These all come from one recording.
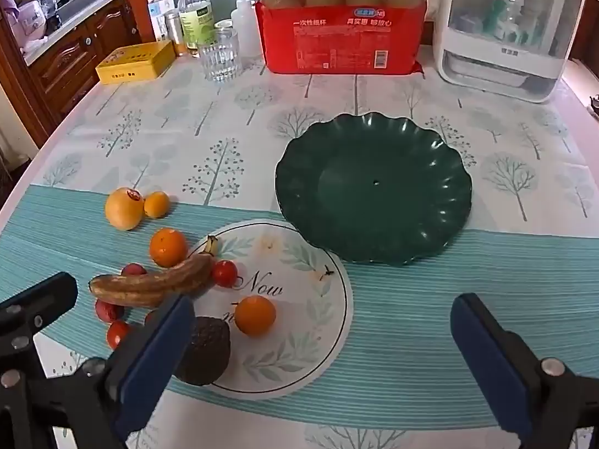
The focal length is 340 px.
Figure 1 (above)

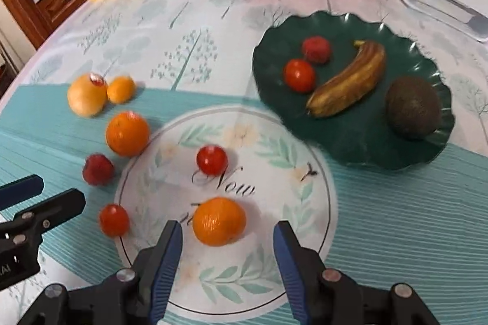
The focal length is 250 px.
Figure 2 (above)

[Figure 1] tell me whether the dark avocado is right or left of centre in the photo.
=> left
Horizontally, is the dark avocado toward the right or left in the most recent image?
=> right
